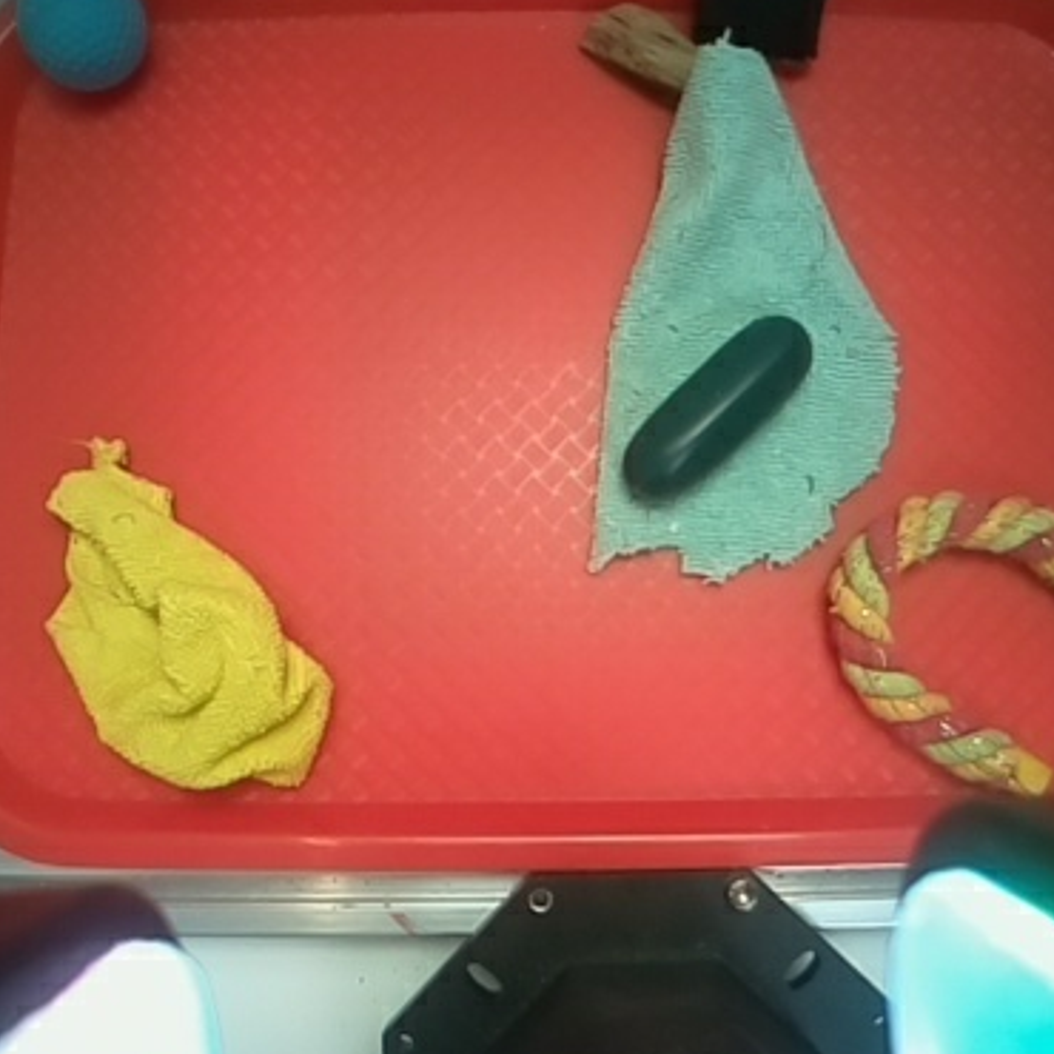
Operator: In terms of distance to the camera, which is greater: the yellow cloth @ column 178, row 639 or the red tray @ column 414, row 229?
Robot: The red tray is farther.
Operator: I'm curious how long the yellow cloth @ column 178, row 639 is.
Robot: Roughly 10.2 cm.
